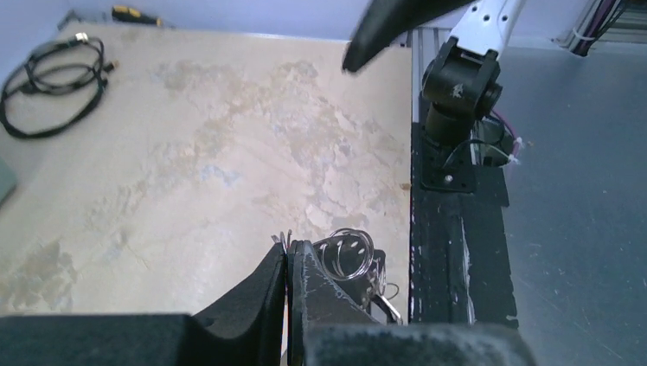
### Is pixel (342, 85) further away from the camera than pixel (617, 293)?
yes

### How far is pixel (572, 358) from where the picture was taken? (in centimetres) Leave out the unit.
37.3

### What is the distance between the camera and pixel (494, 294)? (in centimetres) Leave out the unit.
41.2

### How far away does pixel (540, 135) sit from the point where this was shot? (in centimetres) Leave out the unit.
55.8

